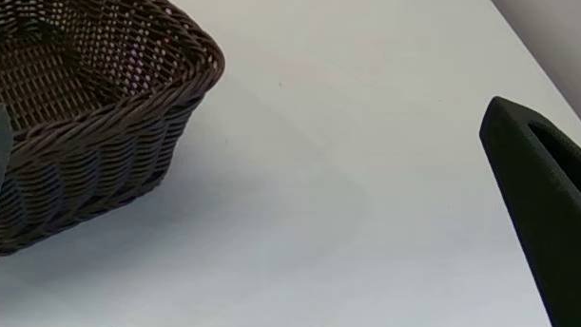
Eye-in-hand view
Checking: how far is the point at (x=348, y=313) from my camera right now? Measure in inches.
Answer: 14.3in
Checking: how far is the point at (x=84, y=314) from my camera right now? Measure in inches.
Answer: 13.3in
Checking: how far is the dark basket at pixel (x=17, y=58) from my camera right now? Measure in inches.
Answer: 19.2in
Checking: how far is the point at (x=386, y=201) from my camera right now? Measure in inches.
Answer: 17.1in
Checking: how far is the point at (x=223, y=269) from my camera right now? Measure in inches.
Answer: 14.7in
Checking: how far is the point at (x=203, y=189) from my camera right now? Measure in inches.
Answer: 16.6in
